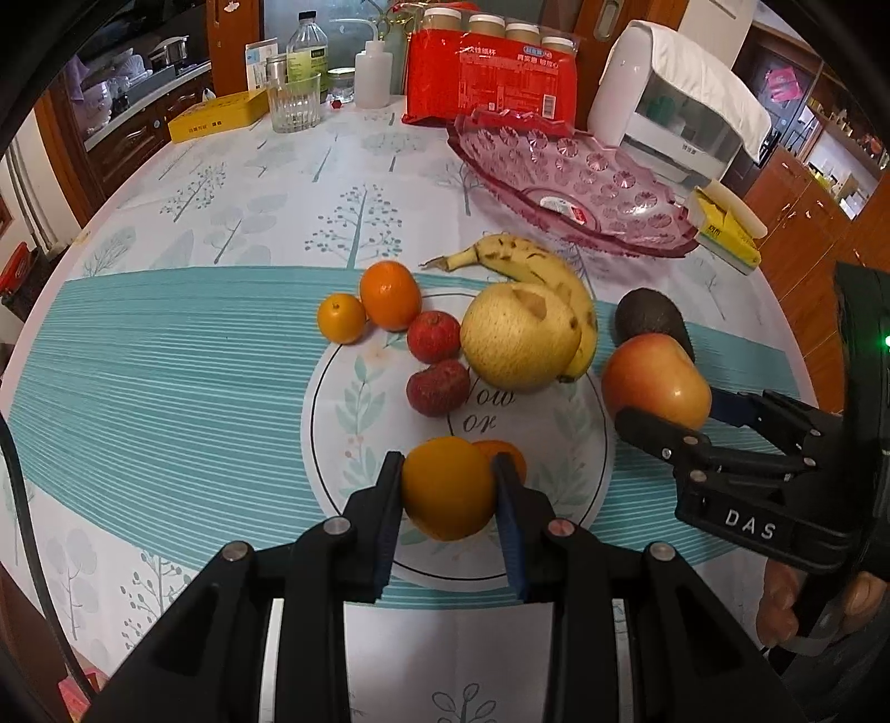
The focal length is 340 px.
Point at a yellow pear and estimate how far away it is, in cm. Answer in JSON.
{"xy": [520, 335], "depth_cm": 17.4}
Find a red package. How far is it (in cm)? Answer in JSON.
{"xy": [455, 89], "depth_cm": 35.5}
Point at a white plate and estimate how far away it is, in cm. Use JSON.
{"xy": [356, 412], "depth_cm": 20.0}
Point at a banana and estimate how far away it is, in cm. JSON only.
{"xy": [508, 254], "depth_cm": 25.1}
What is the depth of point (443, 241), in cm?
28.1
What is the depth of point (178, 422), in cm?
17.6
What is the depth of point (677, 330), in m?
0.209
